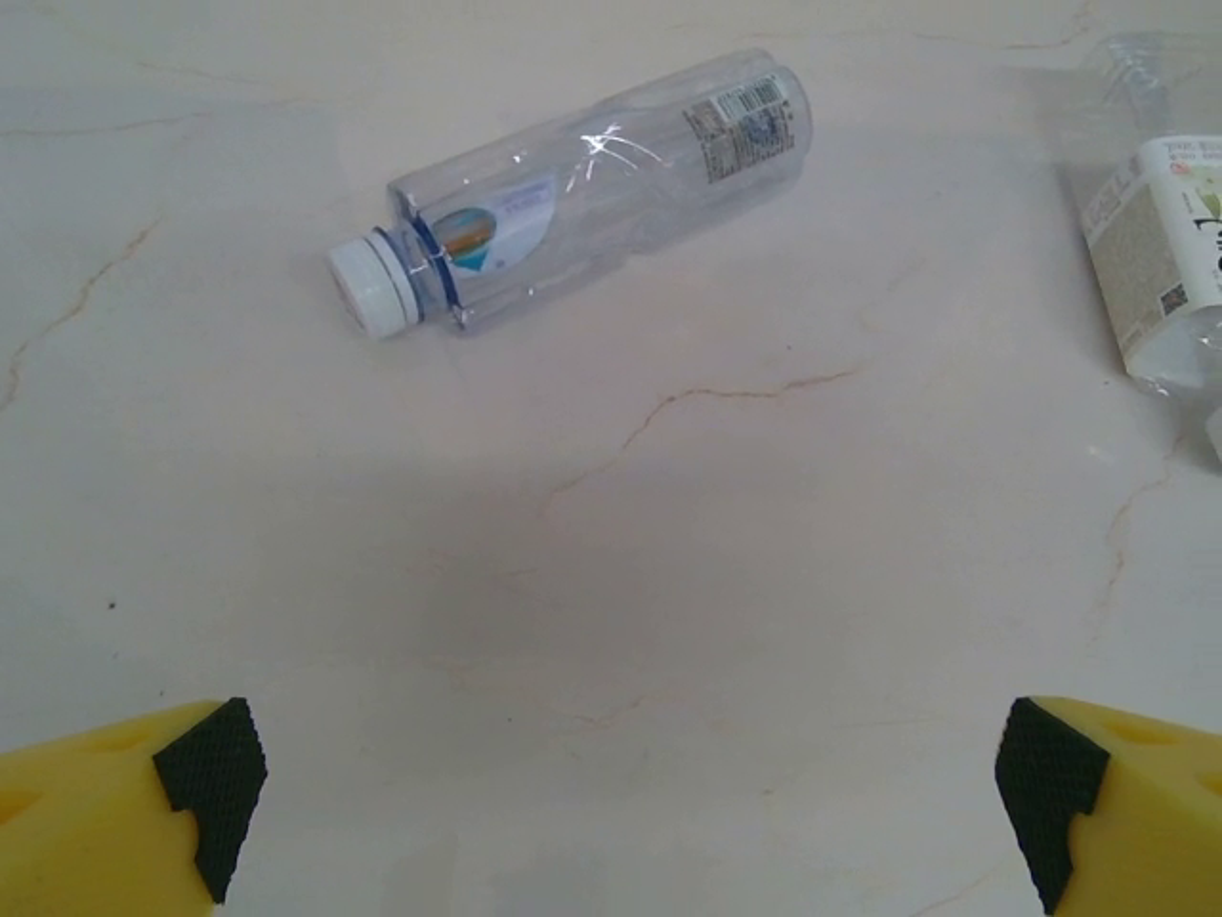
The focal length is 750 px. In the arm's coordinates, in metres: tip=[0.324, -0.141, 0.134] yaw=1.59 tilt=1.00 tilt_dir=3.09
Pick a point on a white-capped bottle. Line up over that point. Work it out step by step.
White-capped bottle: pixel (573, 191)
Going straight down, the gripper lands at: (578, 827)
Error right in the image ~ -0.006 m
Error up in the image ~ 0.185 m
Image right, in the arm's axes = (cos(yaw), sin(yaw)) = (cos(1.59), sin(1.59)) = (-0.019, 1.000)
Image up, in the arm's axes = (-sin(yaw), cos(yaw)) = (-1.000, -0.019)
Move = error right * image right + error up * image up = -0.006 * (-0.019, 1.000) + 0.185 * (-1.000, -0.019) = (-0.185, -0.010) m
Goal = tip + move = (0.324, -0.141) + (-0.185, -0.010) = (0.139, -0.151) m
Length of the move = sqrt((-0.185)**2 + (-0.010)**2) = 0.185 m
Lined up to begin with (within 0.02 m)? 0.185 >= 0.02, so no
